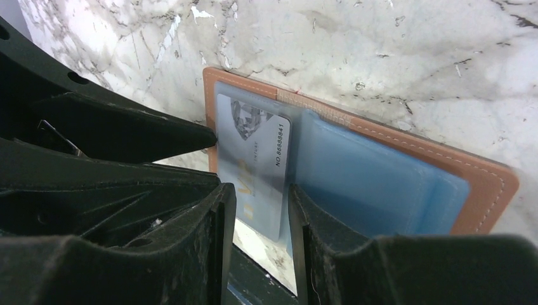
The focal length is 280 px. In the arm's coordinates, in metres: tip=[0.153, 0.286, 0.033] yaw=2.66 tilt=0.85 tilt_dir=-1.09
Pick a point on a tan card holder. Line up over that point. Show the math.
Tan card holder: pixel (492, 179)
Going straight down, the gripper lands at: (275, 181)
Error right in the picture: about 0.091 m
Error up in the picture: about 0.033 m
Picture right, in the arm's axes = (cos(yaw), sin(yaw)) = (cos(2.66), sin(2.66)) = (-0.886, 0.463)
Picture up, in the arm's axes = (-sin(yaw), cos(yaw)) = (-0.463, -0.886)
Move = error right * picture right + error up * picture up = 0.091 * (-0.886, 0.463) + 0.033 * (-0.463, -0.886) = (-0.096, 0.013) m
New position = tip + move = (0.153, 0.286) + (-0.096, 0.013) = (0.057, 0.299) m
Length of the move = sqrt((-0.096)^2 + 0.013^2) = 0.097 m
Lined up already (within 0.02 m)? 0.097 >= 0.02, so no
